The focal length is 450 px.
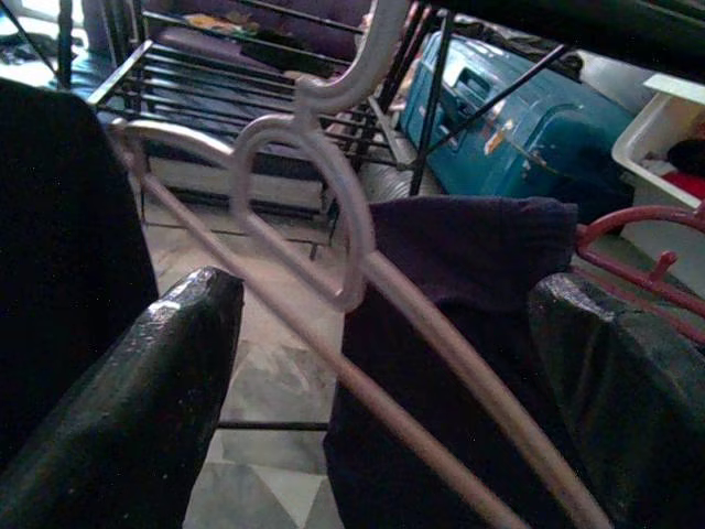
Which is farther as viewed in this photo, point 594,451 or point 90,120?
point 90,120

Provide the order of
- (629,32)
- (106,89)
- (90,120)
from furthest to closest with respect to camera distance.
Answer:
(106,89), (90,120), (629,32)

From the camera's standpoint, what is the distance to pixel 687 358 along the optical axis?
0.212 feet

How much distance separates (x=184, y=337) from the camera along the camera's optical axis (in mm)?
70

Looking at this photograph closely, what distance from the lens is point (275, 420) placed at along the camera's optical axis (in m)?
0.90

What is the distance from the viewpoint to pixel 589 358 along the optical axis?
7.8 centimetres

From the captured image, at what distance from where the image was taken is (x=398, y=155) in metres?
0.82

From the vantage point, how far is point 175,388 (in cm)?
6.6

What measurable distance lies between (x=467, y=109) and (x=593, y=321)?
0.91 metres

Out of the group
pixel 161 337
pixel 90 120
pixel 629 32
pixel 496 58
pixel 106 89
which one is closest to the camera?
pixel 161 337

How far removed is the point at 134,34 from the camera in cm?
95.3

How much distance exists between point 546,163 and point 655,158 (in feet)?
0.50

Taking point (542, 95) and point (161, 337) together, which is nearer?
point (161, 337)

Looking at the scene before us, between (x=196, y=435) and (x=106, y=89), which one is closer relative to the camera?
(x=196, y=435)

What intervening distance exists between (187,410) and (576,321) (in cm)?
6.8

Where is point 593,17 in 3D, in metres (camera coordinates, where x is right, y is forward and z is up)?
(0.078, 0.145, 0.079)

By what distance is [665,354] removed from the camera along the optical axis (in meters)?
0.07

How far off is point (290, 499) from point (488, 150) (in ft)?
2.35

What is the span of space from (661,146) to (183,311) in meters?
0.78

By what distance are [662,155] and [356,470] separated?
2.093 feet

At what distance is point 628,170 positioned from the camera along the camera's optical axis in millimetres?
682

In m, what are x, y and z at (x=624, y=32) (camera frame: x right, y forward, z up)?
(0.091, 0.150, 0.076)

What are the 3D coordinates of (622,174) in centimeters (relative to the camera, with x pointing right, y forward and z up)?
(42.9, 71.0, 13.2)
